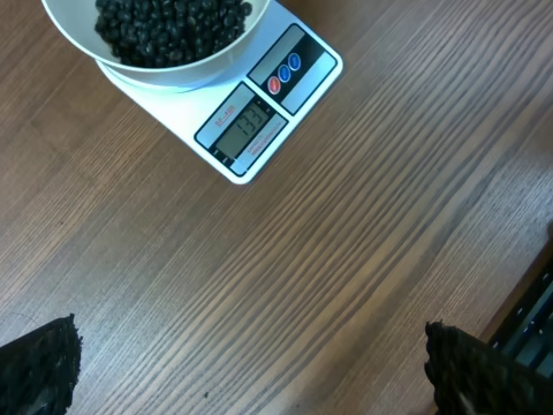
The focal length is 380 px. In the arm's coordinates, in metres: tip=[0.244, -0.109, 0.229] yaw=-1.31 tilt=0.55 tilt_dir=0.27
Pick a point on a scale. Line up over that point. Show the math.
Scale: at (235, 117)
Going straight down, the gripper lands at: (262, 272)
Gap right in the picture ≈ -0.025 m
Gap up in the picture ≈ 0.135 m
Picture right, in the arm's axes = (cos(yaw), sin(yaw)) = (cos(-1.31), sin(-1.31)) = (0.258, -0.966)
Picture up, in the arm's axes = (-sin(yaw), cos(yaw)) = (0.966, 0.258)
Move = gap right · picture right + gap up · picture up = -0.025 · (0.258, -0.966) + 0.135 · (0.966, 0.258) = (0.124, 0.059) m
Target = tip + move = (0.244, -0.109) + (0.124, 0.059) = (0.368, -0.050) m
Length of the move = √(0.124² + 0.059²) = 0.137 m
Already lined up (within 0.02 m)? 0.137 ≥ 0.02, so no
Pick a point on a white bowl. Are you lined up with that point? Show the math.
White bowl: at (212, 65)
Going straight down, the gripper lands at: (262, 272)
Gap right in the picture ≈ -0.036 m
Gap up in the picture ≈ 0.150 m
Picture right, in the arm's axes = (cos(yaw), sin(yaw)) = (cos(-1.31), sin(-1.31)) = (0.258, -0.966)
Picture up, in the arm's axes = (-sin(yaw), cos(yaw)) = (0.966, 0.258)
Move = gap right · picture right + gap up · picture up = -0.036 · (0.258, -0.966) + 0.150 · (0.966, 0.258) = (0.136, 0.073) m
Target = tip + move = (0.244, -0.109) + (0.136, 0.073) = (0.380, -0.036) m
Length of the move = √(0.136² + 0.073²) = 0.154 m
Lined up (within 0.02 m)? 0.154 ≥ 0.02, so no
